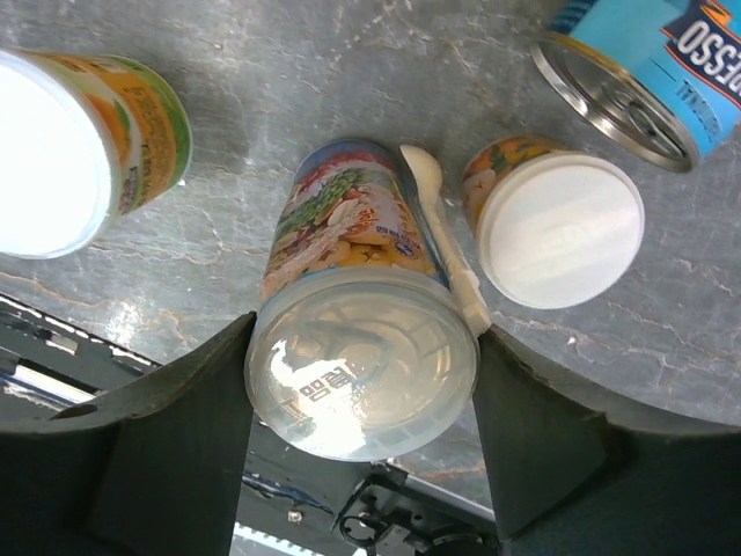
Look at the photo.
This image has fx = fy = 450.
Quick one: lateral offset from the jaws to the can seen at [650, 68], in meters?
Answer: right: 0.095 meters
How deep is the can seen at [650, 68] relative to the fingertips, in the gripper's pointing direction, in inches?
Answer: ~2.6 inches
